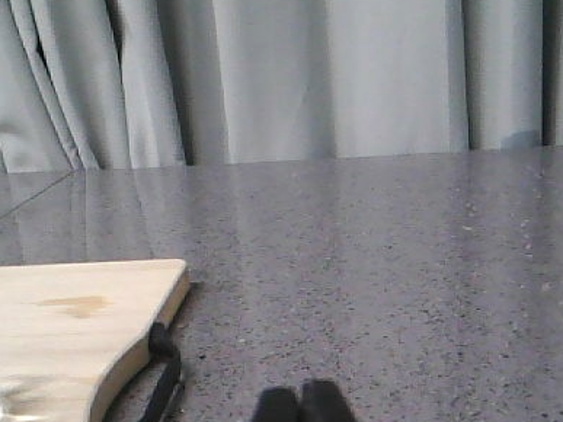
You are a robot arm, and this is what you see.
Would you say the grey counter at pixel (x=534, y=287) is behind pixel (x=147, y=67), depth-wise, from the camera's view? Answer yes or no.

no

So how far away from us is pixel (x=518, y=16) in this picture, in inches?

26.6in

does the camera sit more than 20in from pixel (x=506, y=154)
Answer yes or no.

yes

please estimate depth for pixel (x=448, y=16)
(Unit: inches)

26.8in

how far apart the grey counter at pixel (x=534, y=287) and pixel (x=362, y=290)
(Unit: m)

0.097m

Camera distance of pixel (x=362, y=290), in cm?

41.6cm

